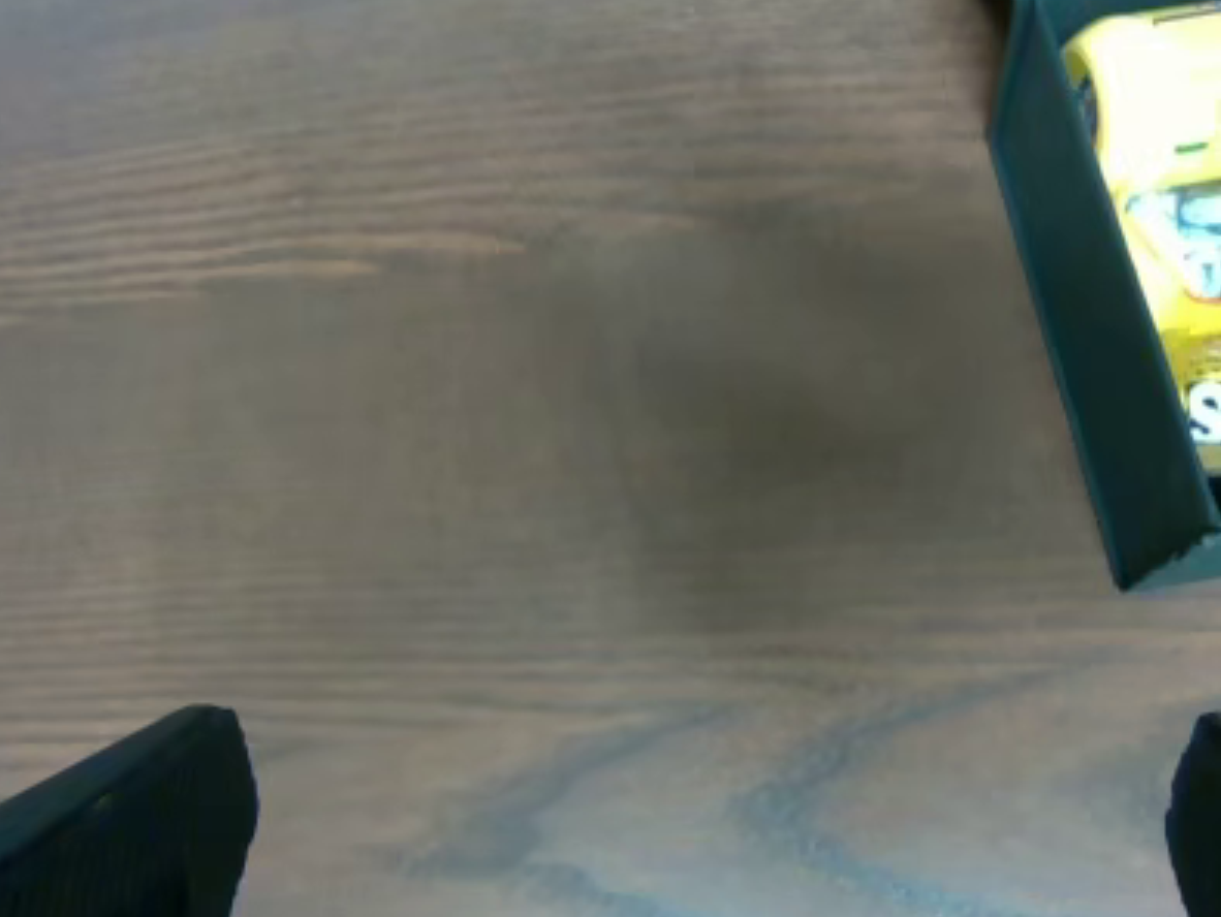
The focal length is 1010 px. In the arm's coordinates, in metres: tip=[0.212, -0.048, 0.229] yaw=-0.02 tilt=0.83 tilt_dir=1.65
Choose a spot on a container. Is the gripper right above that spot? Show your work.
Container: pixel (1086, 317)
Going straight down, the gripper lands at: (781, 790)
Gap right in the image ≈ 0.100 m
Gap up in the image ≈ 0.141 m
Image right, in the arm's axes = (cos(yaw), sin(yaw)) = (cos(-0.02), sin(-0.02)) = (1.000, -0.020)
Image up, in the arm's axes = (-sin(yaw), cos(yaw)) = (0.020, 1.000)
Move = gap right × image right + gap up × image up = 0.100 × (1.000, -0.020) + 0.141 × (0.020, 1.000) = (0.103, 0.139) m
Target = tip + move = (0.212, -0.048) + (0.103, 0.139) = (0.315, 0.091) m
Length of the move = √(0.103² + 0.139²) = 0.173 m
Lined up (within 0.02 m)? 0.173 ≥ 0.02, so no
